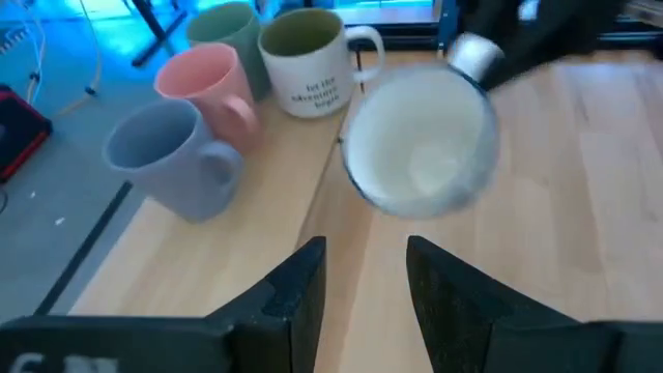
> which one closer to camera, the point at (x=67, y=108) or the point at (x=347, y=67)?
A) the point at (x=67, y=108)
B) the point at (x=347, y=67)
B
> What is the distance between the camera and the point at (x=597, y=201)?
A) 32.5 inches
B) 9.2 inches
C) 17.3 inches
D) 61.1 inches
C
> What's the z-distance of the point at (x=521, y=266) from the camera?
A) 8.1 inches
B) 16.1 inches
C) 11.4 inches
B
